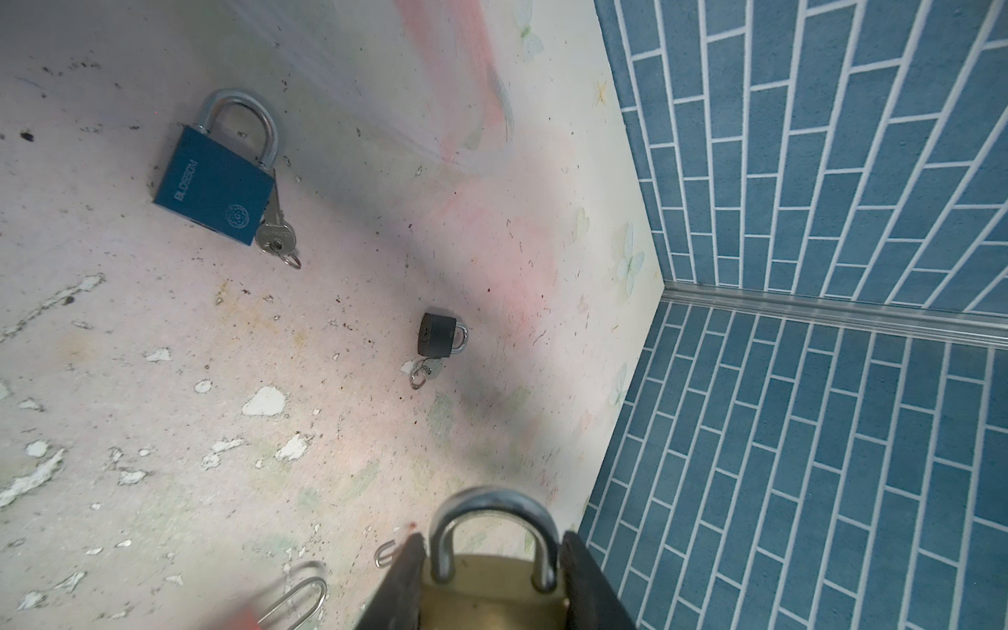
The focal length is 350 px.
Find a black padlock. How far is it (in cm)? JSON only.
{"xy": [436, 342], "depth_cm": 28.3}
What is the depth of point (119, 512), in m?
0.169
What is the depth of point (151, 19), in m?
0.147
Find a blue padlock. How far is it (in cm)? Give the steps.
Position in the image: (218, 189)
Edges: (201, 224), (256, 97)
Size in the image = sqrt((256 - 201)^2 + (224 - 97)^2) = 138 px
Actual size: about 6.7 cm
Depth = focal length * actual size / size in the image = 350 * 6.7 / 138 = 17.0 cm
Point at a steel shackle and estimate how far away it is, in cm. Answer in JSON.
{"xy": [229, 97], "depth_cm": 16.8}
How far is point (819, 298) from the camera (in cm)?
64.1
